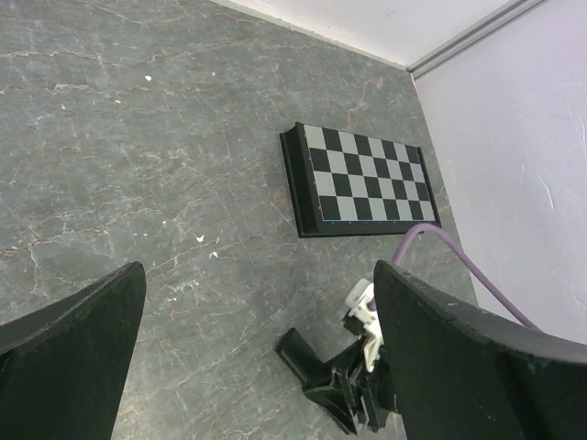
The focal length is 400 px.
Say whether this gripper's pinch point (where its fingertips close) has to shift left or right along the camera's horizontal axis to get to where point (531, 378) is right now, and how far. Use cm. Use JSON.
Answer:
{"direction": "right", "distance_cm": 5.1}

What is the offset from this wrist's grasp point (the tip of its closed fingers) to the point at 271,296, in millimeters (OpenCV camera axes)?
(-14, 76, 345)

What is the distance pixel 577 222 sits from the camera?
29.06 inches

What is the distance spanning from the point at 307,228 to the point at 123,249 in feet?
0.800

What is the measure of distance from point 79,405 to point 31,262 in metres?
0.301

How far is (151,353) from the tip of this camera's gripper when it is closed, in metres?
0.286

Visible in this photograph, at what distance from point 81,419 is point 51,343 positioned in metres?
0.026

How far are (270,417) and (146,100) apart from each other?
392mm

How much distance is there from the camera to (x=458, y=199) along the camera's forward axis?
88.7cm

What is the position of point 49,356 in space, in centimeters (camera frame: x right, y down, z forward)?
(-5.1, 2.8, 7.8)

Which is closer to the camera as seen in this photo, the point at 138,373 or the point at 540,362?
the point at 540,362

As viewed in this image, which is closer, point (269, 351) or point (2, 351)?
point (2, 351)

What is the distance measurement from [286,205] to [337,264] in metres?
0.118

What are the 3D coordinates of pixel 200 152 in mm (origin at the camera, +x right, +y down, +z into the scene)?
(-115, -83, 480)

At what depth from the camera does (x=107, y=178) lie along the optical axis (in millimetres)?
397

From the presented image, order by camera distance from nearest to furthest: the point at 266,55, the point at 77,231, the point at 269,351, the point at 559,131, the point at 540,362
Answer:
1. the point at 540,362
2. the point at 77,231
3. the point at 269,351
4. the point at 266,55
5. the point at 559,131

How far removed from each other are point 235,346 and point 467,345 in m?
0.390

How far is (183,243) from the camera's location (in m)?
0.434

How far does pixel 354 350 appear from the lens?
400 millimetres

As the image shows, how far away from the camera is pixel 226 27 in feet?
1.862

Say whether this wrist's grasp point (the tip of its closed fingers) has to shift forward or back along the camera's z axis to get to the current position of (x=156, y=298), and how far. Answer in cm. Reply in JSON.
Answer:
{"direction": "forward", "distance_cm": 24.8}

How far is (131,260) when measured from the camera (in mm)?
391

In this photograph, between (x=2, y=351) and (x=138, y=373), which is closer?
(x=2, y=351)

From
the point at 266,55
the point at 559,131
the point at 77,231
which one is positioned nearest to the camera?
the point at 77,231

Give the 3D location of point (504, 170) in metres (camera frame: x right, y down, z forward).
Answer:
(0.419, -0.100, 0.821)

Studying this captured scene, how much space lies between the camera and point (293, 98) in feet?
2.044

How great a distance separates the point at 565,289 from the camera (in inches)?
29.60
